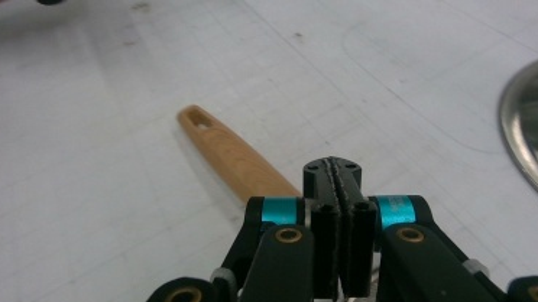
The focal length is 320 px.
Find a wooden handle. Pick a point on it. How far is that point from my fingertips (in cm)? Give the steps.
Where the fingertips would meet: pixel (320, 191), depth: about 11.2 cm
Wooden handle: pixel (248, 174), depth: about 16.2 cm
Forward = object depth - fingertip depth = 16.2 - 11.2 = 5.0 cm
Right of the fingertips: about -3.4 cm
Down from the fingertips: about -0.6 cm
Straight-line distance = sqrt(forward^2 + right^2 + down^2) = sqrt(5.0^2 + (-3.4)^2 + (-0.6)^2) = 6.1 cm
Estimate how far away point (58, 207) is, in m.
0.17
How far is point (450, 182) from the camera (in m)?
0.16
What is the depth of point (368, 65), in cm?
21.4
